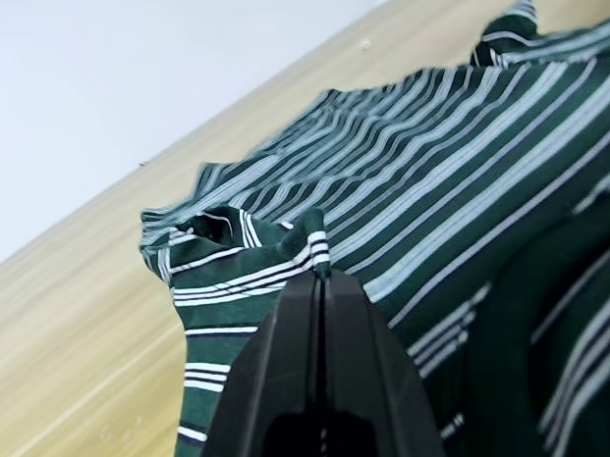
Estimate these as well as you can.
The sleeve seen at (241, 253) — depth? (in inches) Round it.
7 inches.
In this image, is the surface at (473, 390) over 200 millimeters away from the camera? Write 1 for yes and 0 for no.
0
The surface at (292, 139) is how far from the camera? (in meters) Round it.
0.35 meters.
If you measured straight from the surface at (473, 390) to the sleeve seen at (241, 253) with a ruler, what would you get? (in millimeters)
128 millimeters.
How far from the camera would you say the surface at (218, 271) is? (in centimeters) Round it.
17 centimeters.
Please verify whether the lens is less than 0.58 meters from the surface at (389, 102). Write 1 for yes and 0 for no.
1
